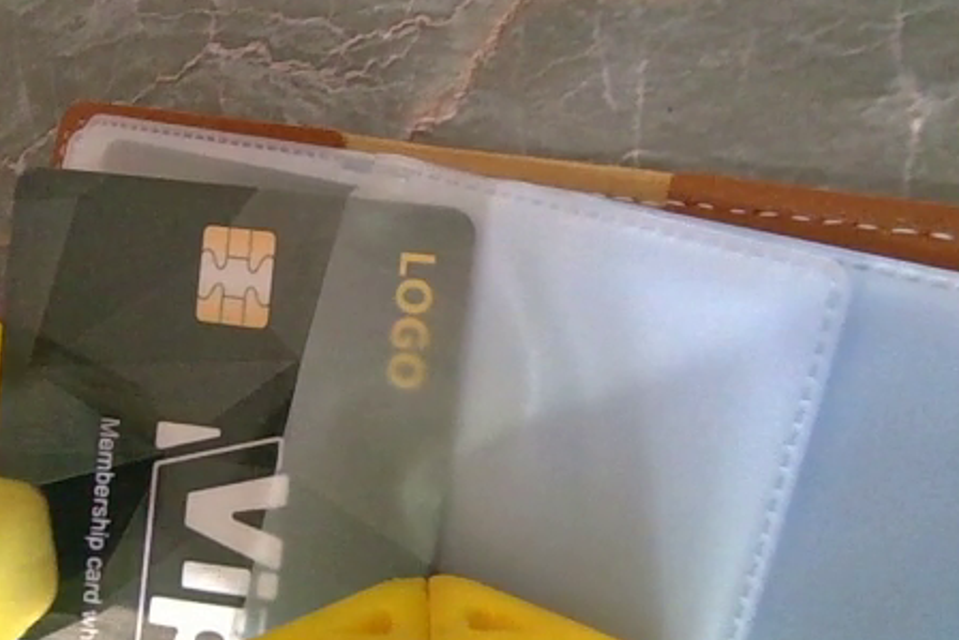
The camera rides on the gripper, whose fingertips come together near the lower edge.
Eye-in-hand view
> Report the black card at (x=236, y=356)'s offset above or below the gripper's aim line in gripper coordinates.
It's 26 millimetres up in the gripper's frame.
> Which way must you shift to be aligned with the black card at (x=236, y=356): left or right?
From what I can see, left.
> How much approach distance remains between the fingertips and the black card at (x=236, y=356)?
About 14 millimetres along the axis.
